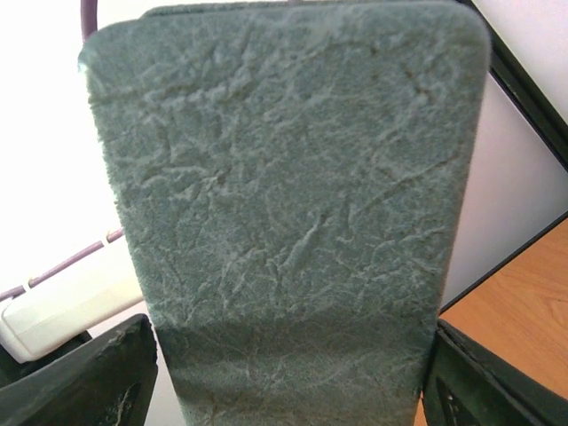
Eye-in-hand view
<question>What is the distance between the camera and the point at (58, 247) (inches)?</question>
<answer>Approx. 23.2 inches</answer>
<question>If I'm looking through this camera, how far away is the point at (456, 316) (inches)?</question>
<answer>Approx. 21.1 inches</answer>
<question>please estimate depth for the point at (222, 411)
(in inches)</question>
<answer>Approx. 3.6 inches</answer>
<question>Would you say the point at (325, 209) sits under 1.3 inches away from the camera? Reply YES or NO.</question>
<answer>NO</answer>
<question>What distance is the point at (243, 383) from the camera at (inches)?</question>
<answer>Approx. 3.4 inches</answer>
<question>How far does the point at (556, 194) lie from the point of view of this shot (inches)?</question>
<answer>Approx. 23.8 inches</answer>
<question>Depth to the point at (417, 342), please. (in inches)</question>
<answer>Approx. 3.0 inches</answer>
